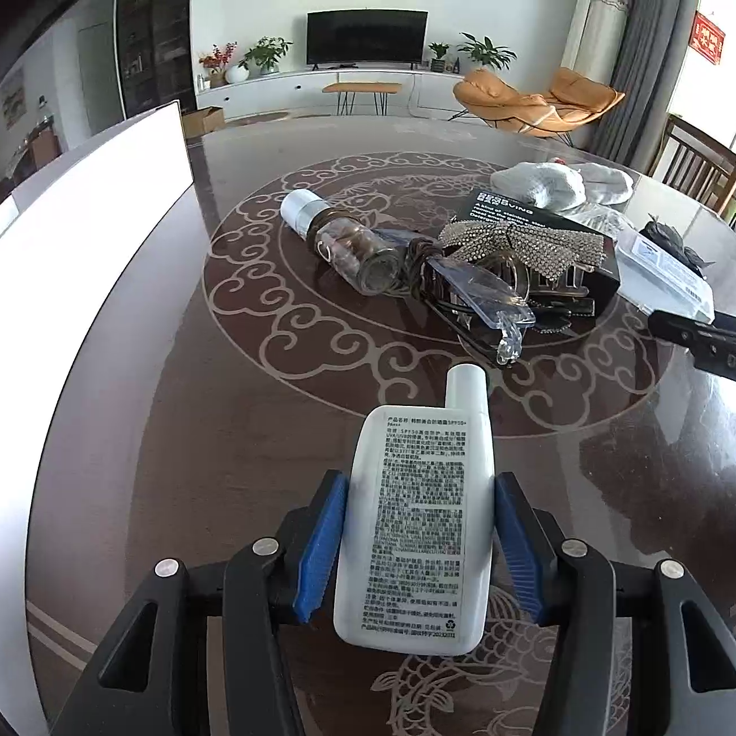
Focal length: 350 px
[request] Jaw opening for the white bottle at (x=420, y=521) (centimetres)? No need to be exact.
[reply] 5 cm
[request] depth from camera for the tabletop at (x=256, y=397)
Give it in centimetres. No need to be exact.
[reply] 15 cm
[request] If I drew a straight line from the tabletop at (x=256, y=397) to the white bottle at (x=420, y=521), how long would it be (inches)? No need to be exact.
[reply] 4 in
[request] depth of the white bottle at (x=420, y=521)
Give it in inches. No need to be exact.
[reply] 4 in
